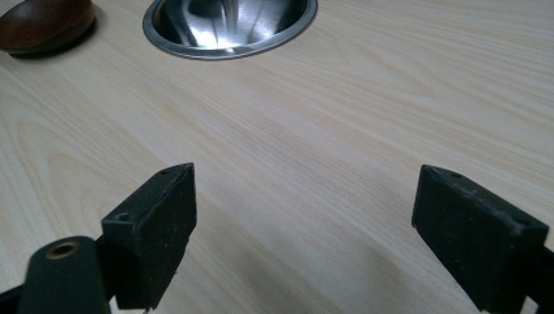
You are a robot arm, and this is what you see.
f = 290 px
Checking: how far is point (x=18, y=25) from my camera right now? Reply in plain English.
Close to 22.3 cm.

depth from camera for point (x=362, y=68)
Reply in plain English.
Estimated at 18.8 cm.

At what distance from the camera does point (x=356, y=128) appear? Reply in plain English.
It's roughly 15.8 cm from the lens.

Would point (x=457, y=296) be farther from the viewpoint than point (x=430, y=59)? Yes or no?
no

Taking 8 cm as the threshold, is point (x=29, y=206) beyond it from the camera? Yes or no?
yes

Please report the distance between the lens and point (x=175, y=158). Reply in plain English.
The depth is 15.3 cm.

